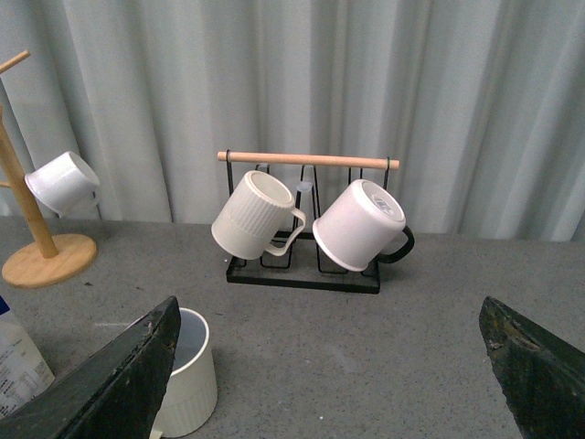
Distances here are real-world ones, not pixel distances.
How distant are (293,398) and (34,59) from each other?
61.1 cm

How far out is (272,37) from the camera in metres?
0.54

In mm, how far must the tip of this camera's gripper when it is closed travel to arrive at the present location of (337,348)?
362

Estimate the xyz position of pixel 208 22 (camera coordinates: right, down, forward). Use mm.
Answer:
(-119, -284, 509)

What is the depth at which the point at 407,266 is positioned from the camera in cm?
58.0

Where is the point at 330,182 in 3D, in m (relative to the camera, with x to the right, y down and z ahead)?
(0.058, -0.064, 0.562)

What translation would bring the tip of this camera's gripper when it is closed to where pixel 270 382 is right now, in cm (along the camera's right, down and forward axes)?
(-3.3, 15.1, 29.6)

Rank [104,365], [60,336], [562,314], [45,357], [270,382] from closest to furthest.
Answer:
[104,365]
[270,382]
[45,357]
[60,336]
[562,314]

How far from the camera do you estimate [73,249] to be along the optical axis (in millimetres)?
600

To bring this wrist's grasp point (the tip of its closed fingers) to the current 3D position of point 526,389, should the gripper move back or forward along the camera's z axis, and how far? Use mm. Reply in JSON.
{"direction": "back", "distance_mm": 19}

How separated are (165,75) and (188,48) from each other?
6.4cm

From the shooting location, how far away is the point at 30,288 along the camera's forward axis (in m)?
0.53

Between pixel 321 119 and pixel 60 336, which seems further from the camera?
pixel 321 119

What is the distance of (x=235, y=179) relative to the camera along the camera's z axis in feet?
1.82

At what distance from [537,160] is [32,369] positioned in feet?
2.45

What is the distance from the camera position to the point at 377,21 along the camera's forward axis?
0.52 metres

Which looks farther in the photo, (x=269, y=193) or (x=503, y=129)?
(x=503, y=129)

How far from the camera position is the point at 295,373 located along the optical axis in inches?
16.00

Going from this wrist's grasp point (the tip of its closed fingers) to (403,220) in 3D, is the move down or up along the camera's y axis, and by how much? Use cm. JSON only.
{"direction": "up", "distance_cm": 2.6}

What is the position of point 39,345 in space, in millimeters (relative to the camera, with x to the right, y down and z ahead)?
(-310, 149, 441)

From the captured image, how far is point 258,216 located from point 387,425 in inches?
10.58

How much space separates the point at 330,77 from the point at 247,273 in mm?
335

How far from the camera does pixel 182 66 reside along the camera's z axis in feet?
1.82

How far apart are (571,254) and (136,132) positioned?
0.76 metres

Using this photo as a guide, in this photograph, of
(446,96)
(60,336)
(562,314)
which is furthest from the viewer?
(446,96)

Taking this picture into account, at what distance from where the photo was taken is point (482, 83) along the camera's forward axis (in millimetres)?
535

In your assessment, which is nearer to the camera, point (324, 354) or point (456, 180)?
point (324, 354)
